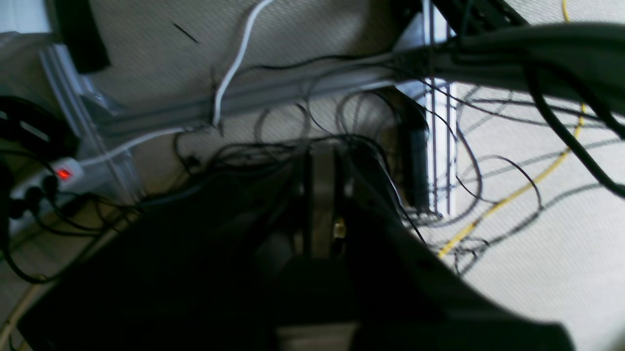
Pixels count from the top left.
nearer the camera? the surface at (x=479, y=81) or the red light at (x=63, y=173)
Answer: The surface at (x=479, y=81)
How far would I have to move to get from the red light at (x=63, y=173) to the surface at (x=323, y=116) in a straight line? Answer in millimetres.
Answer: 594 millimetres
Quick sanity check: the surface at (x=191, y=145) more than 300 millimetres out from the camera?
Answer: Yes
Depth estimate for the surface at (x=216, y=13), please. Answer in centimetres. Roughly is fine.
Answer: 57 centimetres
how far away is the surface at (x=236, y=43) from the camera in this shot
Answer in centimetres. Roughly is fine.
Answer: 59 centimetres
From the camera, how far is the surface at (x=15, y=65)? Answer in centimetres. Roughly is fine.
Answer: 61 centimetres
